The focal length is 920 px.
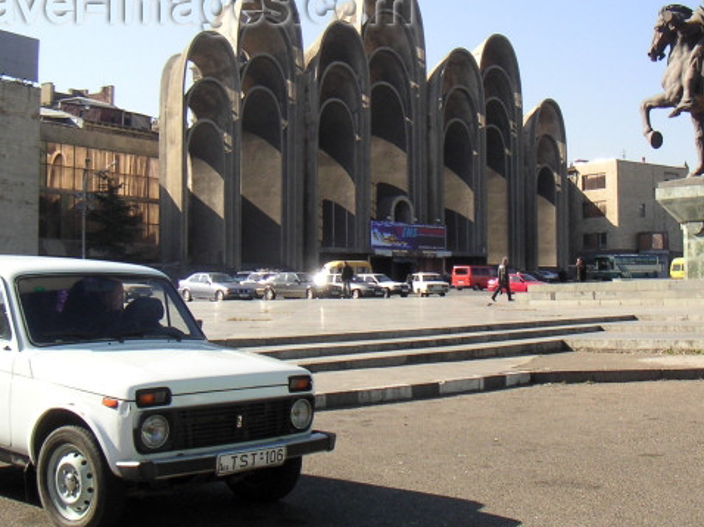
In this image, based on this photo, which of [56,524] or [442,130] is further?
[442,130]

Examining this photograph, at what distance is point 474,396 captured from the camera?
11.9 m

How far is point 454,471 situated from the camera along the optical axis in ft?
23.8

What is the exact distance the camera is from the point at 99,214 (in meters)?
60.6

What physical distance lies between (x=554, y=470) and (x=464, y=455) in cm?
93

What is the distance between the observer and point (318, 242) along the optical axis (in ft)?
212

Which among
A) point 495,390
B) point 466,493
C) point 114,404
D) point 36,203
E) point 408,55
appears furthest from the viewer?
point 408,55

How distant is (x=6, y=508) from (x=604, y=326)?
14.9 m

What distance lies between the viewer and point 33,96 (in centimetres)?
5788

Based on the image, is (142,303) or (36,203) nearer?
(142,303)

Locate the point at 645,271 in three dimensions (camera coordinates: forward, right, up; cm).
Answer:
(6973, 2241, -62)

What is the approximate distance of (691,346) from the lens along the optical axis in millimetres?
14769

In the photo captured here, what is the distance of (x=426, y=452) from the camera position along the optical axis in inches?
318

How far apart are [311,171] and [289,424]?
57908 millimetres

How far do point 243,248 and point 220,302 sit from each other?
2506 centimetres

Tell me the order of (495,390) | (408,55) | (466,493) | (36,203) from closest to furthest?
(466,493), (495,390), (36,203), (408,55)

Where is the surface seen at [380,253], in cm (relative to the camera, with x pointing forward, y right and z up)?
(6805, 213, 72)

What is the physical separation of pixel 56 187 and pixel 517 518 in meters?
61.1

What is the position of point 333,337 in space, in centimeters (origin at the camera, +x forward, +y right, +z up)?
(1608, -32, -130)

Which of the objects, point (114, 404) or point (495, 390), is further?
point (495, 390)

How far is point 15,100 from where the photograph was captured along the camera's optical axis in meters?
57.0

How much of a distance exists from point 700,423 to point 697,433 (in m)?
0.59

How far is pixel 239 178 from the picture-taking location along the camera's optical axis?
5812cm
